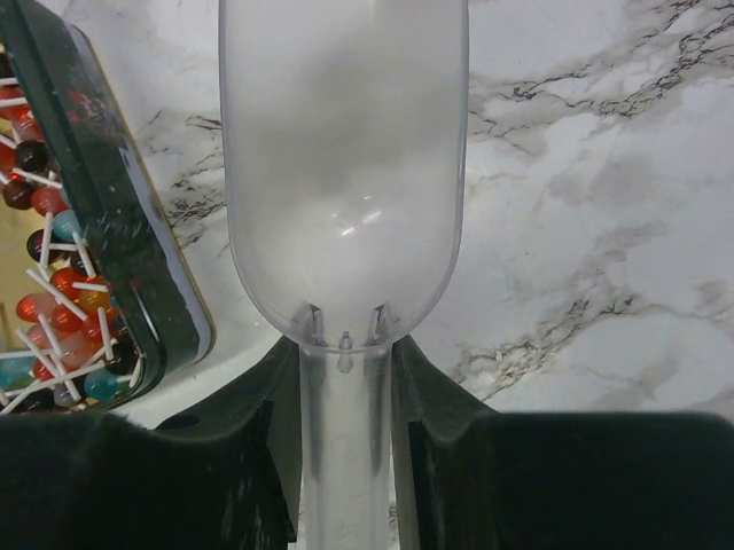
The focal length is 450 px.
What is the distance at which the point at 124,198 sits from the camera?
179 millimetres

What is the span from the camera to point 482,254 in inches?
7.74

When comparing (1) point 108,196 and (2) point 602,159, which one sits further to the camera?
(2) point 602,159

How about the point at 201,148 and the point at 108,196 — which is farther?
the point at 201,148

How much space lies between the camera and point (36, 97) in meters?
0.155

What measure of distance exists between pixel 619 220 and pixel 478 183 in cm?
6.2

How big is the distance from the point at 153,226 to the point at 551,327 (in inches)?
7.00

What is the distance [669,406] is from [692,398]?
0.033 feet

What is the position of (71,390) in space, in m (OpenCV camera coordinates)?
(-0.128, 0.048, 0.190)

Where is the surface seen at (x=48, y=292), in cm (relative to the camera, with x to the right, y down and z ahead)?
(-14.4, 0.6, 19.8)

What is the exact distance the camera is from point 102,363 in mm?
194

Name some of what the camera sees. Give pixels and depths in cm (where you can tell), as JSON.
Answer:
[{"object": "dark gold-lined tin", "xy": [115, 264], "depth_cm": 15.9}, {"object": "empty clear plastic scoop", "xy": [344, 172]}]

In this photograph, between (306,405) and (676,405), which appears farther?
(676,405)

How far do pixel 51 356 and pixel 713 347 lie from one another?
11.34 inches

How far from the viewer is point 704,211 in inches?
7.43

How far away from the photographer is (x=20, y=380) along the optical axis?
0.200 m

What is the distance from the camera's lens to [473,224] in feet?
0.644

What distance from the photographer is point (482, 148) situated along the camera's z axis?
0.639 ft
